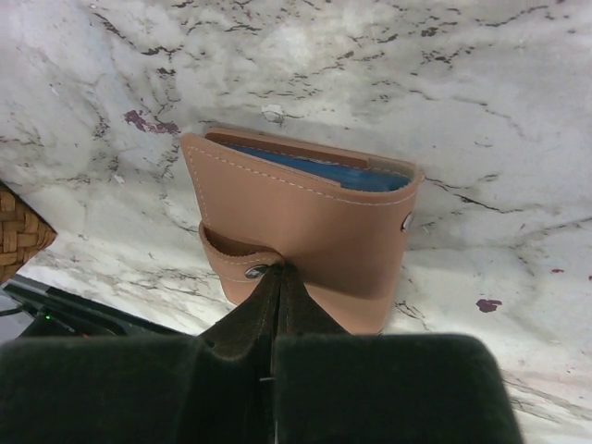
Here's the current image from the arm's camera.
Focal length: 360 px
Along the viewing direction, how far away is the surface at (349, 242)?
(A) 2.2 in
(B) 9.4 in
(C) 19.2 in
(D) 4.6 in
D
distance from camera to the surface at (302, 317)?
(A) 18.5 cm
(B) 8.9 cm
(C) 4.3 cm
B
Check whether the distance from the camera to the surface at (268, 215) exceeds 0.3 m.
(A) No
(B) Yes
A
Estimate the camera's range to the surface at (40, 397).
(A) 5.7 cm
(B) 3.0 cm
B
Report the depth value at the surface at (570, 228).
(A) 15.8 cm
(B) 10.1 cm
B
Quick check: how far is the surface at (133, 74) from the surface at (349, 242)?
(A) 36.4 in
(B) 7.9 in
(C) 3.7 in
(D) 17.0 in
C
